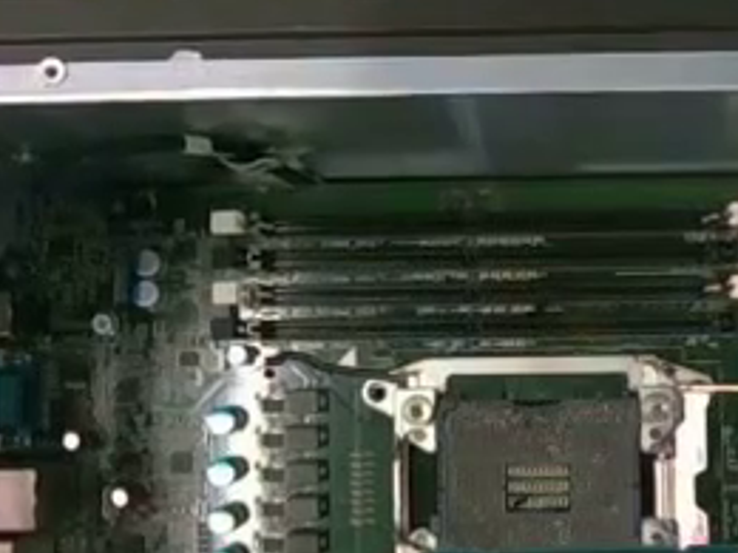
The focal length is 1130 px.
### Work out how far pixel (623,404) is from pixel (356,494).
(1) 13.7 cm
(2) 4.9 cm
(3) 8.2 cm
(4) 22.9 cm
3

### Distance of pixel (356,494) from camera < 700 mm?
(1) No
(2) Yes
2

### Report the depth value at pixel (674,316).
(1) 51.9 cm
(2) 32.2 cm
2

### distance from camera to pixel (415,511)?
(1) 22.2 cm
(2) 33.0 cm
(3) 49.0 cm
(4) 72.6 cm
2

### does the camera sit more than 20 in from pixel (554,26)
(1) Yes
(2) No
2

